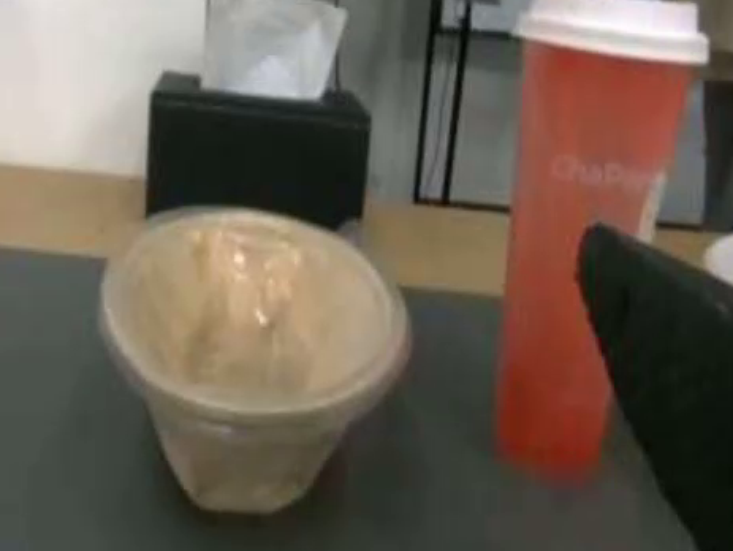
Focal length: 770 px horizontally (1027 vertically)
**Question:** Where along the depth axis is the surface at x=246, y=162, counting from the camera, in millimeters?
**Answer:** 670

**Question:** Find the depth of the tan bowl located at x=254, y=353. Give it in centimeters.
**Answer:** 42.8

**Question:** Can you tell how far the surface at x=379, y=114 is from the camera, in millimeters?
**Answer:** 3101

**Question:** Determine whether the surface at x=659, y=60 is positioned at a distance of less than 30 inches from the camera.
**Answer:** yes

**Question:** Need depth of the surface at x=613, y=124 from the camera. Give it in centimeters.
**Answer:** 38.1

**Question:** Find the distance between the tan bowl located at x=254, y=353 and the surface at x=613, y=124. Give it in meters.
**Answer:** 0.200

